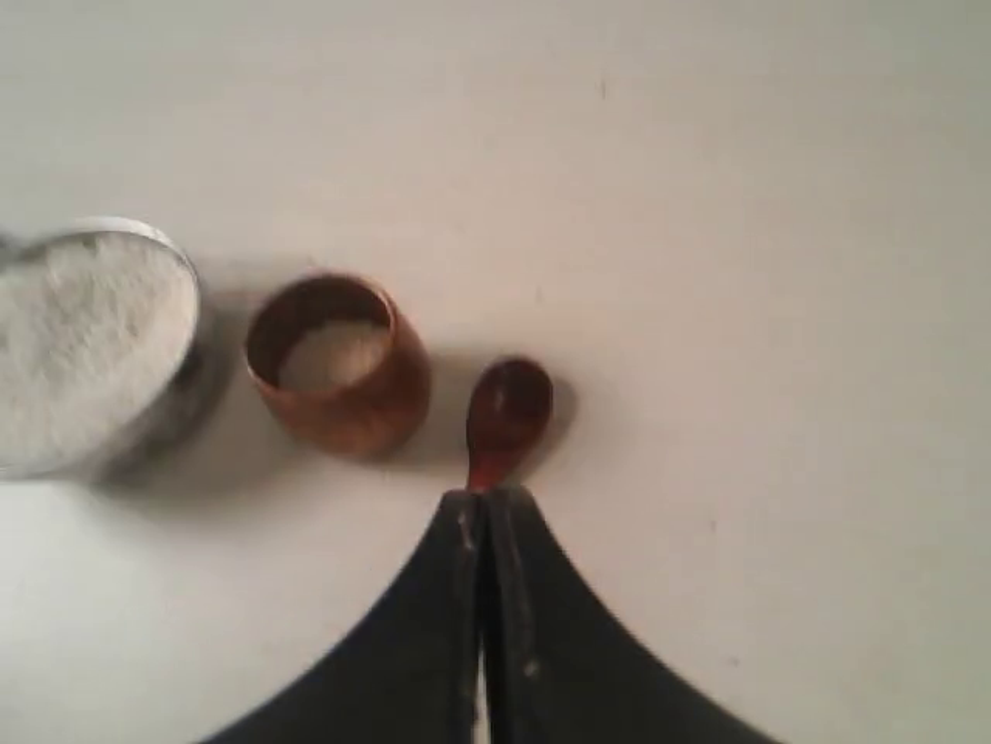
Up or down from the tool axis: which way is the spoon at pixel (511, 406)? The gripper should go down.
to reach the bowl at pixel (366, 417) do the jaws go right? No
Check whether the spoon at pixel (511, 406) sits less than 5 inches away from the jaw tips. No
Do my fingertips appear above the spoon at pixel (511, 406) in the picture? No.
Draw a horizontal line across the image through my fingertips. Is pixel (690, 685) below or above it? Pixel (690, 685) appears below the fingertips in the image.
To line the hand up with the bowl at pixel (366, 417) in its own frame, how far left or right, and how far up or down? Move 5.1 centimeters to the left and 7.0 centimeters down.
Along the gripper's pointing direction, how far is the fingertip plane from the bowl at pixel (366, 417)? 18.7 centimeters more.
